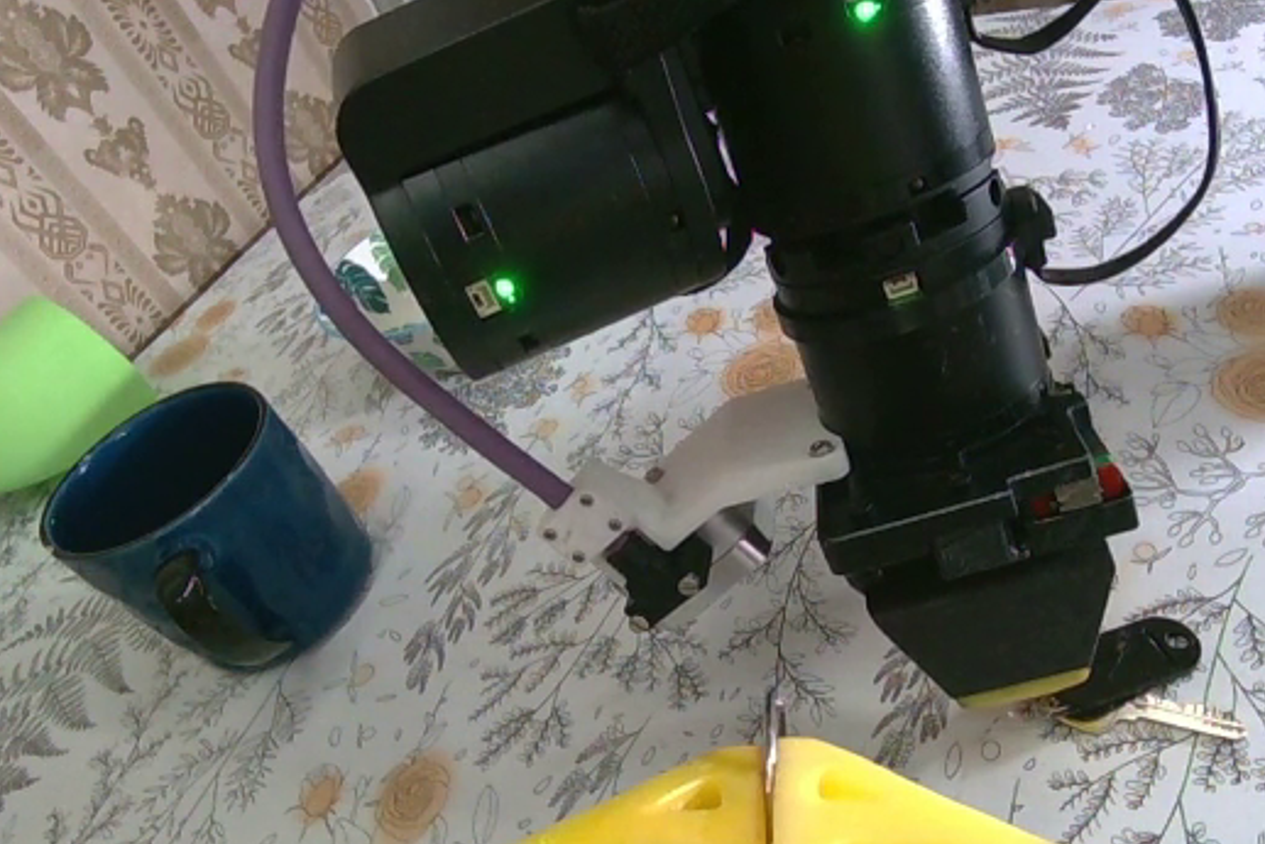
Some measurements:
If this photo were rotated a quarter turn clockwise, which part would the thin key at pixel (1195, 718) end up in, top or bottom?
bottom

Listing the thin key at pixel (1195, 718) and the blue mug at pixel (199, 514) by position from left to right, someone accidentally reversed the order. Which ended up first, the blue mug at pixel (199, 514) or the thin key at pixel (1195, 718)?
the thin key

